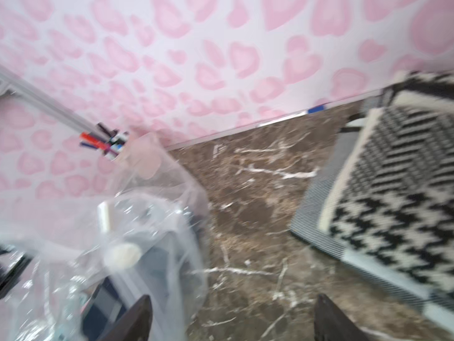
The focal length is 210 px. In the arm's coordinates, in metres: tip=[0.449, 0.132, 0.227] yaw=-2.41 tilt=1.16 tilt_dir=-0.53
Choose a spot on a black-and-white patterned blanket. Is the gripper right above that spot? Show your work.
Black-and-white patterned blanket: at (421, 194)
Spot straight below the gripper: (338, 328)
Error right in the image ≈ 0.112 m
Error up in the image ≈ 0.093 m
Image right, in the arm's axes = (cos(yaw), sin(yaw)) = (cos(-2.41), sin(-2.41)) = (-0.744, -0.668)
Image up, in the arm's axes = (-sin(yaw), cos(yaw)) = (0.668, -0.744)
Move = error right · image right + error up · image up = 0.112 · (-0.744, -0.668) + 0.093 · (0.668, -0.744) = (-0.021, -0.144) m
New position = tip + move = (0.449, 0.132) + (-0.021, -0.144) = (0.428, -0.012) m
Length of the move = √((-0.021)² + (-0.144)²) = 0.146 m
Lined up (within 0.02 m)? 0.146 ≥ 0.02, so no
